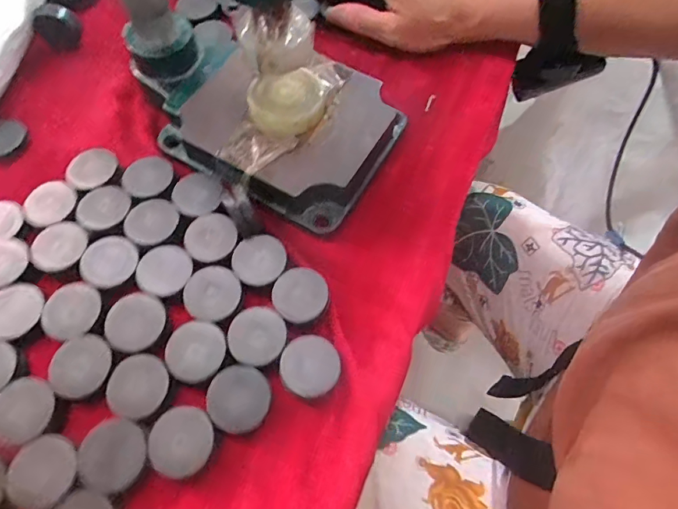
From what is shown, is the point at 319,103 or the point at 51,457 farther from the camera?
the point at 319,103

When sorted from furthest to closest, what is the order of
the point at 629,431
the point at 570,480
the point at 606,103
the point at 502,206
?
the point at 606,103 > the point at 502,206 > the point at 570,480 > the point at 629,431

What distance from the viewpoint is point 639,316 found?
24.9cm

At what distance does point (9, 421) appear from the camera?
0.755 feet

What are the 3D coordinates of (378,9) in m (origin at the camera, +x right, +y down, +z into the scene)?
(0.032, -0.197, 0.361)

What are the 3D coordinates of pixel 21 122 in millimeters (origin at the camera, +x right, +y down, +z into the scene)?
(-231, -96, 327)

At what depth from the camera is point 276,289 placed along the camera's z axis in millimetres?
263

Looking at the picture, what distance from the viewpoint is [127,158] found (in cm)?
32.0

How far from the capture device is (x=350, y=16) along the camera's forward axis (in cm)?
36.3

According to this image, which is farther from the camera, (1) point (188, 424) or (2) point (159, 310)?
(2) point (159, 310)

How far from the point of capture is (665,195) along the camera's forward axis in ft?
2.201

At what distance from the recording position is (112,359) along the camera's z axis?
0.244m

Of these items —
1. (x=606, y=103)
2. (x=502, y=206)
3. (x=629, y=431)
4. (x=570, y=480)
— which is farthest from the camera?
(x=606, y=103)

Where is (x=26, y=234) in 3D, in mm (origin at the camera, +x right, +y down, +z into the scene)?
(-195, -13, 280)

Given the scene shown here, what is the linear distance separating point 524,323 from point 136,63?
41.5 cm

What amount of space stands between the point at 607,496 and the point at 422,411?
8.47 inches

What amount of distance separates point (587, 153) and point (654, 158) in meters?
0.084

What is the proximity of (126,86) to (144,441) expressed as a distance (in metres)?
0.253

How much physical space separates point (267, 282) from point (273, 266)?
10mm

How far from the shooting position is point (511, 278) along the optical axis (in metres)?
0.451

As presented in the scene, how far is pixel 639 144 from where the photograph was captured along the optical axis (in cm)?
60.6

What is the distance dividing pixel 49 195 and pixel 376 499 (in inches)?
12.73

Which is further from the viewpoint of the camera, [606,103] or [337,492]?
[606,103]
